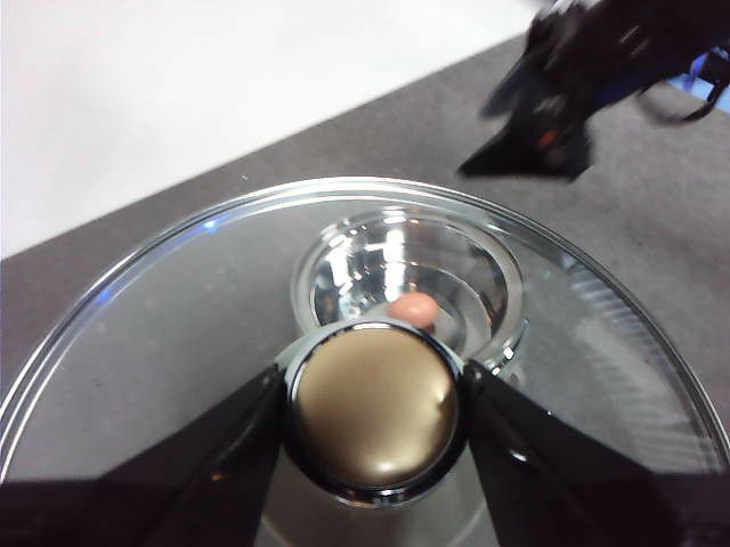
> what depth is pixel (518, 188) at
That's 797 mm.
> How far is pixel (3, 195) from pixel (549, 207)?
Looks like 758 mm.
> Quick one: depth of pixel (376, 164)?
Pixel (376, 164) sits about 853 mm away.
